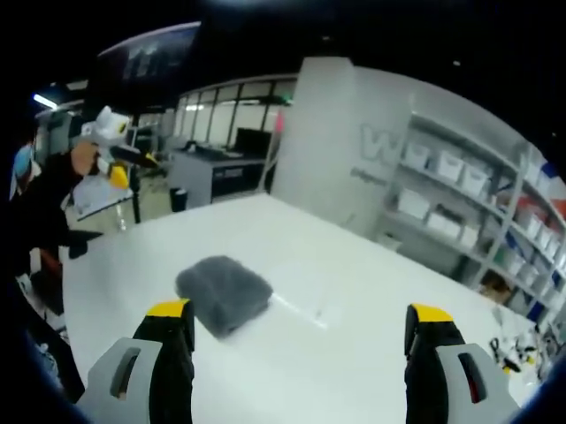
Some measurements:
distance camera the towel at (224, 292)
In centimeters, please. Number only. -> 36.4
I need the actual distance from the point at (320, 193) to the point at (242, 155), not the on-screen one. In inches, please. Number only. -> 50.5
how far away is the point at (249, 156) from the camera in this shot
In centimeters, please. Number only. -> 261.8
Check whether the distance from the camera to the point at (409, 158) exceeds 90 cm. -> yep
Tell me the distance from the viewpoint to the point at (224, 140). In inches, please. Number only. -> 160.8
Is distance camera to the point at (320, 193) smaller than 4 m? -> yep
